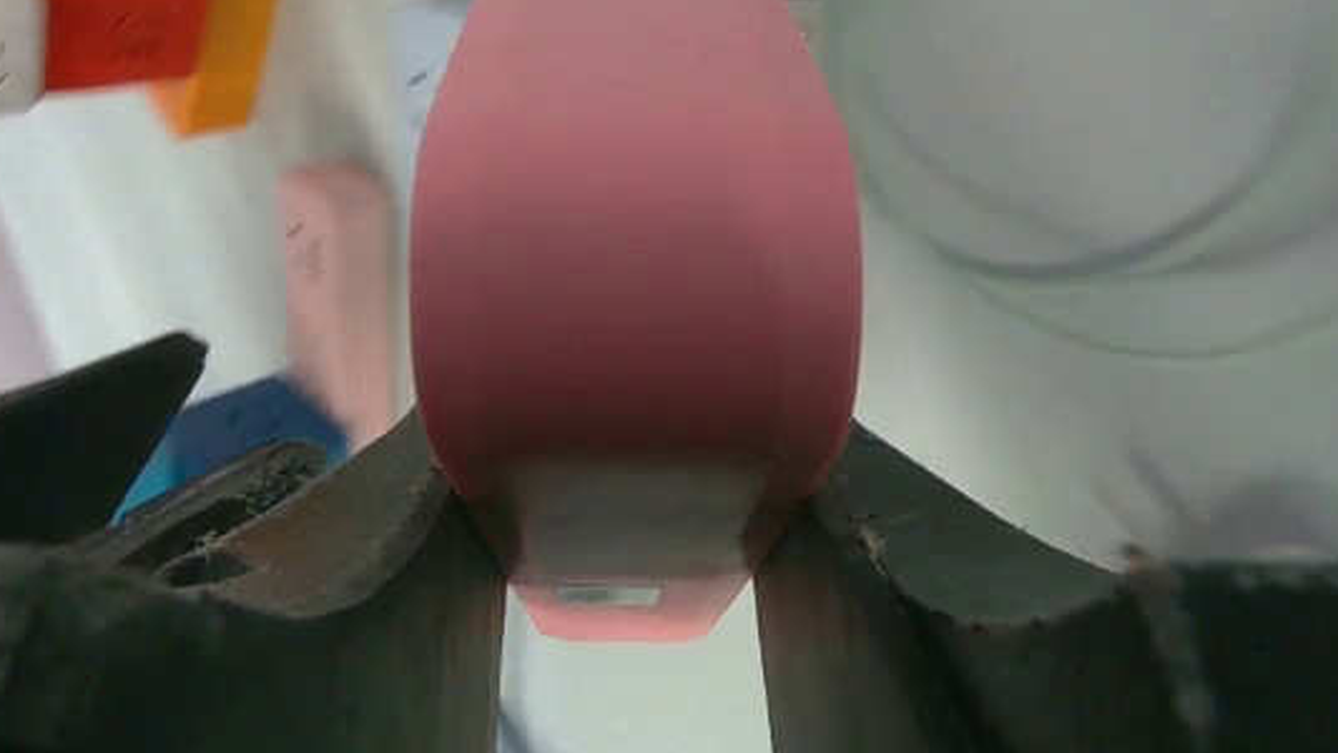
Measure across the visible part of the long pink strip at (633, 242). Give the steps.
Real size ≈ 3.4 cm
Edges: (412, 242), (859, 242)
Size in pixels = 859 − 412 = 447 px
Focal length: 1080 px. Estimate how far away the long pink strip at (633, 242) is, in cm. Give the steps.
Depth = focal length × real size / size in pixels = 1080 × 3.4 / 447 = 8.2 cm
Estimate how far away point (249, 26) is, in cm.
44.0
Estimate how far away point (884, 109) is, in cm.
25.5
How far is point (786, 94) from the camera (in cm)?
8.9
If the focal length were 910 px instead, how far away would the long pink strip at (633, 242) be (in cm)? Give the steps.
Depth = focal length × real size / size in pixels = 910 × 3.4 / 447 = 6.9 cm
